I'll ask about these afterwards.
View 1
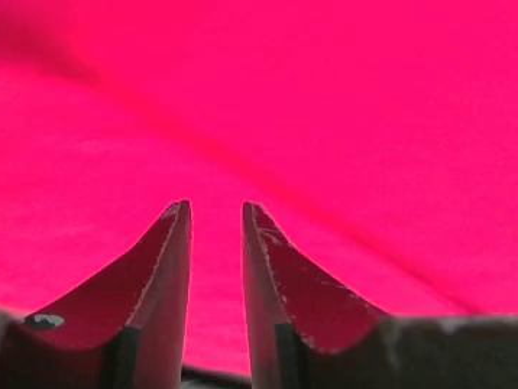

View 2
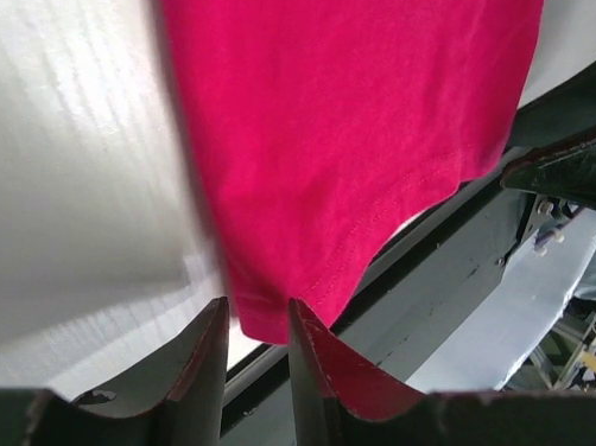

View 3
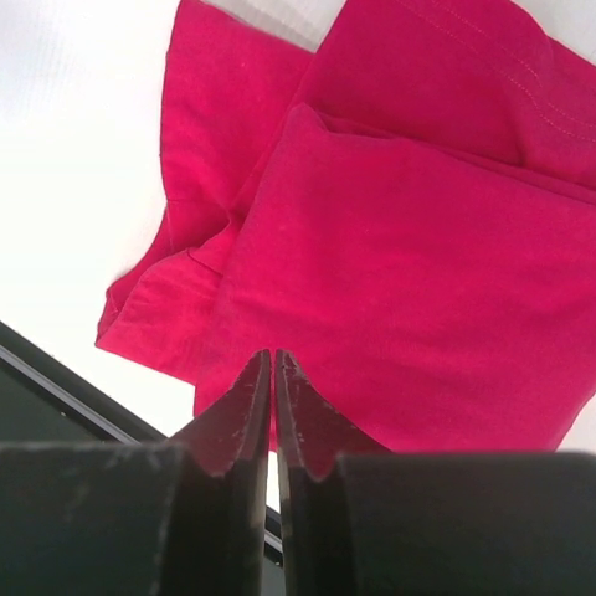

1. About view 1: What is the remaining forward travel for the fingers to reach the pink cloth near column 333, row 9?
Approximately 3.3 inches.
